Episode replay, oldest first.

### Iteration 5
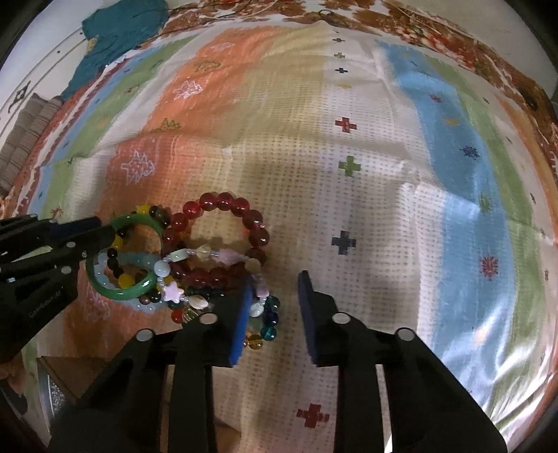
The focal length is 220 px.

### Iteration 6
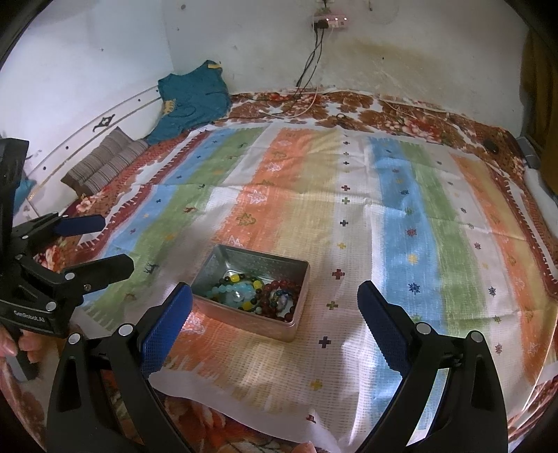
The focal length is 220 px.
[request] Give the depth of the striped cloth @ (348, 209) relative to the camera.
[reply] 41.5 centimeters.
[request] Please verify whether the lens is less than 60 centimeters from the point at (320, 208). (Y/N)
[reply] Y.
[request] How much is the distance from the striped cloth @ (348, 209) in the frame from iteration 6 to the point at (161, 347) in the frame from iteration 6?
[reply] 40.4 centimeters.
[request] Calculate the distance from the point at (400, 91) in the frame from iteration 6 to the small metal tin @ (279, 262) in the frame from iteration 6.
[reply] 103.8 centimeters.
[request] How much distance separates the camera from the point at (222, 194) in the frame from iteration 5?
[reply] 15.0 centimeters.
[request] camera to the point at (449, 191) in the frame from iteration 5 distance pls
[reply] 13.1 centimeters.
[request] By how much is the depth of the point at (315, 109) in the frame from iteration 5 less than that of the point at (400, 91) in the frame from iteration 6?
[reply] 58.4 centimeters.
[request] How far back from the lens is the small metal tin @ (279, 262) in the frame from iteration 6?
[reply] 29.1 centimeters.
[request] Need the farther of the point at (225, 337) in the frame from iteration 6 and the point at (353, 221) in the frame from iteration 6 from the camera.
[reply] The point at (353, 221) in the frame from iteration 6.
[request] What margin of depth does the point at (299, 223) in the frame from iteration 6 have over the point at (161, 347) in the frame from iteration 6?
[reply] 34.1 centimeters.
